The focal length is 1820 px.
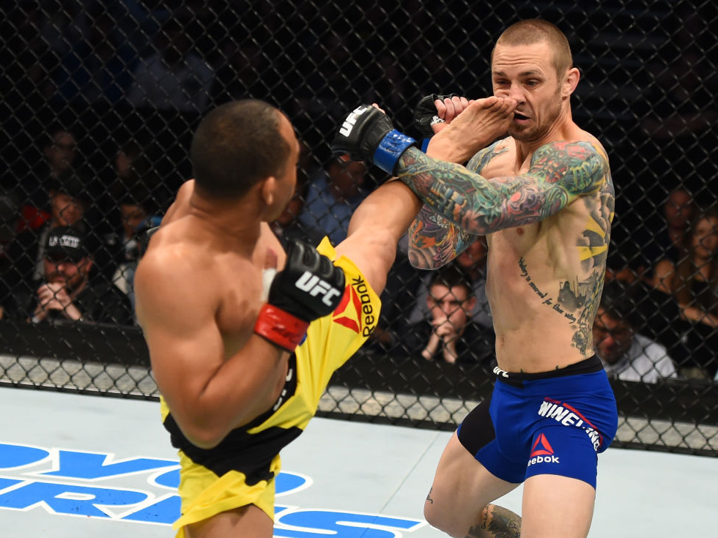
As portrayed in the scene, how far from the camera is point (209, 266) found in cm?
276

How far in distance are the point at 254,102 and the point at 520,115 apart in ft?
3.72

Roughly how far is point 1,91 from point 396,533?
16.3 feet

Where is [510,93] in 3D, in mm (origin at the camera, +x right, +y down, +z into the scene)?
(313, -364, 3769)

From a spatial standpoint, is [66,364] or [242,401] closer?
[242,401]

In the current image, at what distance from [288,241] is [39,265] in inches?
231

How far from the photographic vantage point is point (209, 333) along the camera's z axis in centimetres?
269

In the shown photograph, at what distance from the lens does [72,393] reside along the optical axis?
7.52 meters

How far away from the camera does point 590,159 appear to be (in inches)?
147

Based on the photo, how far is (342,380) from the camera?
763cm

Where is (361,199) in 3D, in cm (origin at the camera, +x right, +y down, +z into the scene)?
(1, -31, 807)

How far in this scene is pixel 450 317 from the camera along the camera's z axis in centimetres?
770

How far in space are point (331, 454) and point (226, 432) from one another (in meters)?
3.67

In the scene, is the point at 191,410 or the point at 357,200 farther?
the point at 357,200

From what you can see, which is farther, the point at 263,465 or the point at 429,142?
the point at 429,142

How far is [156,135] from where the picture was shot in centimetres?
824

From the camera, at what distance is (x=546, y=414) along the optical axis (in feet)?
12.5

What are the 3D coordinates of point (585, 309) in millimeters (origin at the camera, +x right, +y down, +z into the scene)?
(483, 88, 3885)

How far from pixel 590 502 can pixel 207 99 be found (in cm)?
554

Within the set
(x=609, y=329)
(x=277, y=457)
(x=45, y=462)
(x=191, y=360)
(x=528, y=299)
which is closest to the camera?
(x=191, y=360)

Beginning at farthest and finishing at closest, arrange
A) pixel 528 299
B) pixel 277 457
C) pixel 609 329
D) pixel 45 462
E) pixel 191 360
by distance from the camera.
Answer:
1. pixel 609 329
2. pixel 45 462
3. pixel 528 299
4. pixel 277 457
5. pixel 191 360

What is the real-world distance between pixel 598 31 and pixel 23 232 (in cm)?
299

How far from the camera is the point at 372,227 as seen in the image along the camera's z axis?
3350mm
